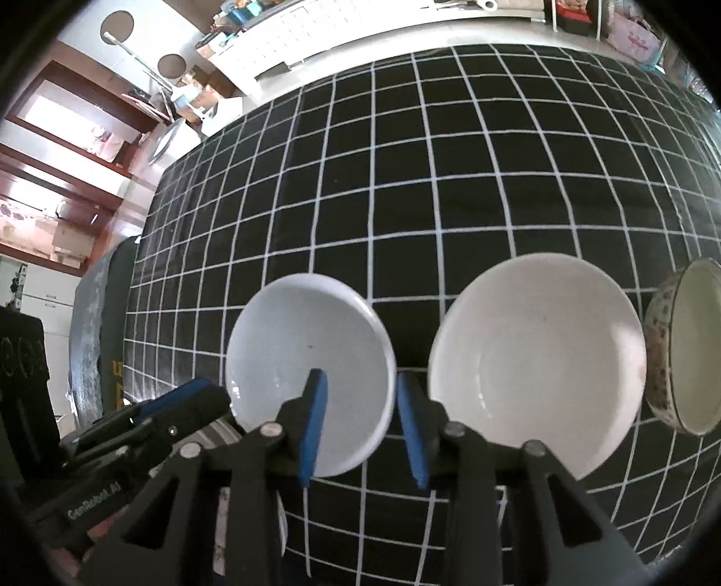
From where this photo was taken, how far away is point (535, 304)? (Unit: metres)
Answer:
Roughly 0.121 m.
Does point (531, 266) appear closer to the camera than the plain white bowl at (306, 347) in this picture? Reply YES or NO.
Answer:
YES
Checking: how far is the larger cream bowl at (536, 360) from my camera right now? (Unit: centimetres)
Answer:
It's roughly 13.4 cm from the lens.
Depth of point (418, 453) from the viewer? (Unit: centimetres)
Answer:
That's 7.6 cm.
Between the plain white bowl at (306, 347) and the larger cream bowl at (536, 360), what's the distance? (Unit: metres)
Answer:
Approximately 0.150 m.
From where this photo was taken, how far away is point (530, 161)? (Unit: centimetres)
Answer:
Looks like 16.5 cm.
